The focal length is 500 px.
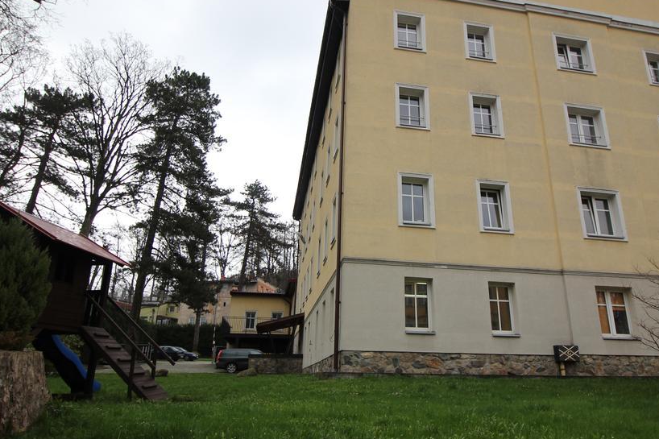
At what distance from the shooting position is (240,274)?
177 ft

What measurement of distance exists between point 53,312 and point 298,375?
913 cm

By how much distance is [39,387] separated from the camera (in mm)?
6385

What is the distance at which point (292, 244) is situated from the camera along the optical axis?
179 ft

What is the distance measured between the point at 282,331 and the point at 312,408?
3515cm

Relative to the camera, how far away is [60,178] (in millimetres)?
23930

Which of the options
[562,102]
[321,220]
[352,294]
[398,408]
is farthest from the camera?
[321,220]

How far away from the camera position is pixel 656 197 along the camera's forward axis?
18351 millimetres

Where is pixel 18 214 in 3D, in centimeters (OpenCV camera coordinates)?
(-601, -9, 1006)

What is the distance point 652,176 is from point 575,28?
23.3 feet

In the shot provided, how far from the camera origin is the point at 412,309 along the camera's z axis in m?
15.9

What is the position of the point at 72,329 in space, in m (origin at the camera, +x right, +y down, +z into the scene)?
(-5.70, 2.44, 11.44)

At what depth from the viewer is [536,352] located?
51.7 ft

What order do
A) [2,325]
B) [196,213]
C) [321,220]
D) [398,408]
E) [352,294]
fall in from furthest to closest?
[196,213] → [321,220] → [352,294] → [398,408] → [2,325]

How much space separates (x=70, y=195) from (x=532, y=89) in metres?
21.2

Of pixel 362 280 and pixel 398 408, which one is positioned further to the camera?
pixel 362 280

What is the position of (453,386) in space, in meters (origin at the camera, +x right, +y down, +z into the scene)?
(3.08, 4.12, 12.06)

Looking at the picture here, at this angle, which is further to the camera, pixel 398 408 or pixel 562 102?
pixel 562 102

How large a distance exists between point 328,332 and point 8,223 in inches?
488

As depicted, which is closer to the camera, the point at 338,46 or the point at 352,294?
the point at 352,294

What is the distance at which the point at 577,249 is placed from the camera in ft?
56.2

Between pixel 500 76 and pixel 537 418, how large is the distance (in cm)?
1511

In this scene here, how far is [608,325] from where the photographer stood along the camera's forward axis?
16662 mm
